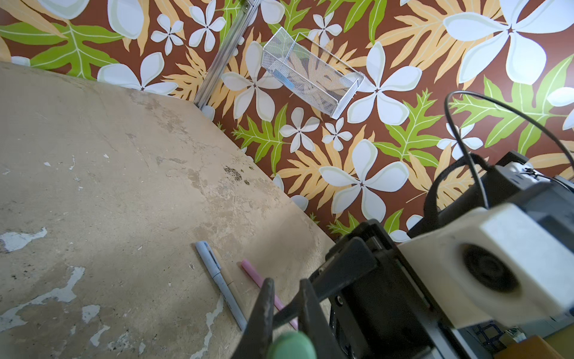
1. Is pixel <95, 184> nearer the camera than pixel <488, 126>, or is it the reverse?
a. pixel <488, 126> b. pixel <95, 184>
b.
2. Give me the depth of pixel <514, 27>.
a. 0.497 m b. 1.779 m c. 0.262 m d. 0.940 m
a.
3. Please compute the straight-line distance between pixel <212, 293> and pixel <488, 126>.
a. 2.333 m b. 1.329 m c. 0.757 m d. 4.094 m
c.
